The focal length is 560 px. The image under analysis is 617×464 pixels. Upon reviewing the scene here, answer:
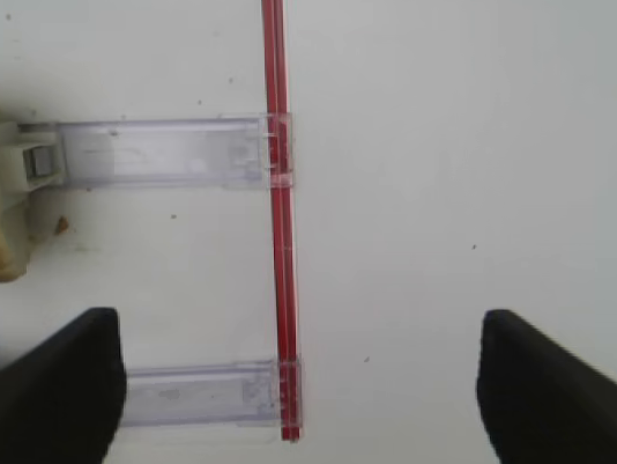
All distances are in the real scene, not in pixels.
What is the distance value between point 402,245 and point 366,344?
5.9 cm

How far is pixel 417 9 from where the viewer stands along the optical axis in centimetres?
27.3

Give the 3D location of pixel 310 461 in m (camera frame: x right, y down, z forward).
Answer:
(0.001, 0.132, 0.336)

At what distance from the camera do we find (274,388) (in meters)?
0.32

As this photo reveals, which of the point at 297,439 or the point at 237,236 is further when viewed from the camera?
the point at 297,439

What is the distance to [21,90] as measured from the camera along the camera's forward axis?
0.898 ft

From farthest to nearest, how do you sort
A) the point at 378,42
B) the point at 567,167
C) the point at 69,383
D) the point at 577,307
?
1. the point at 577,307
2. the point at 567,167
3. the point at 378,42
4. the point at 69,383

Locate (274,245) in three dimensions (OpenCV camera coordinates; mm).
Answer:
(-18, 7, 302)

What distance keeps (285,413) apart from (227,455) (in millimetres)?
42

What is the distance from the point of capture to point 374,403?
0.33 meters

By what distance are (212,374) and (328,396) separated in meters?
0.07

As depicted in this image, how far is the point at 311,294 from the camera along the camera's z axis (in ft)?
1.02

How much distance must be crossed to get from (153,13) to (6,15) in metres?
0.07

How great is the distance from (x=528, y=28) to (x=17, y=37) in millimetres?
250

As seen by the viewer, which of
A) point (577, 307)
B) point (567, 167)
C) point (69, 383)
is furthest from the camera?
point (577, 307)

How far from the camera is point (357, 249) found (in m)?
0.30

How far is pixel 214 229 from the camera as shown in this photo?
0.30 meters

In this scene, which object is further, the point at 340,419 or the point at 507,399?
the point at 340,419

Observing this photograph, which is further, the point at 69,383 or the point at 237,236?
the point at 237,236

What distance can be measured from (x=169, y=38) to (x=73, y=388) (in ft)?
0.70

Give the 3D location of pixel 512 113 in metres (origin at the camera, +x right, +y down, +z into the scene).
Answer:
(0.105, -0.061, 0.290)

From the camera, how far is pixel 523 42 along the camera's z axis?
0.28 metres

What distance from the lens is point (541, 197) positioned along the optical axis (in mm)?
303
